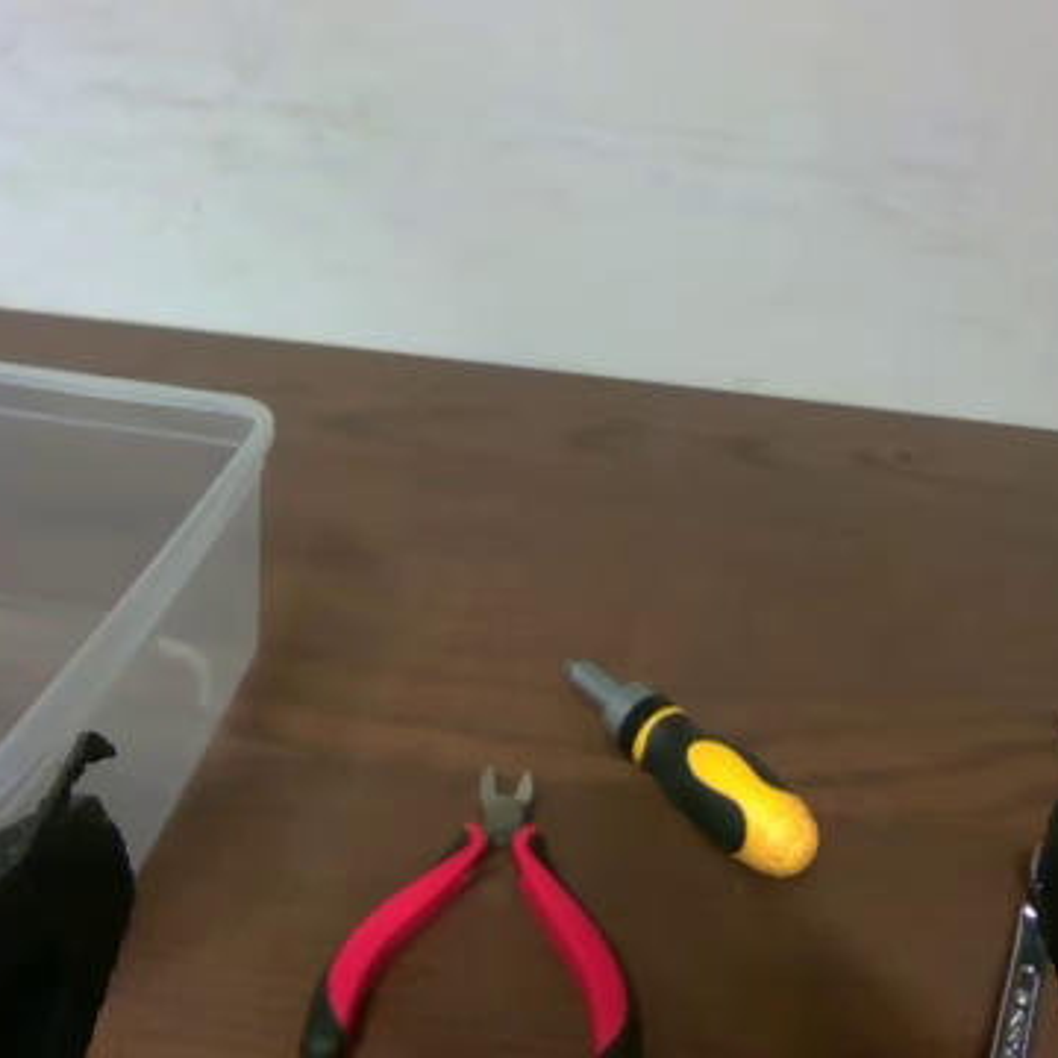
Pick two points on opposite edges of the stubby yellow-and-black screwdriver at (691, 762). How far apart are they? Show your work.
Actual span: about 2.5 cm
Opposite edges: (665, 792), (716, 735)
Span in the image = sqrt((716 - 665)^2 + (792 - 735)^2) = 76 px
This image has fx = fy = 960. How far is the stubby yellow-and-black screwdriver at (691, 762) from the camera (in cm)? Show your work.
Depth = focal length * actual span / span in the image = 960 * 2.5 / 76 = 31.6 cm
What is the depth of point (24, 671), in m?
0.343
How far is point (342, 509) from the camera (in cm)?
45.9
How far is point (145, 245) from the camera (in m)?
0.579
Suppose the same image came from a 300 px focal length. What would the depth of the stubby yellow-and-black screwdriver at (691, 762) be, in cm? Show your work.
Depth = focal length * actual span / span in the image = 300 * 2.5 / 76 = 9.9 cm
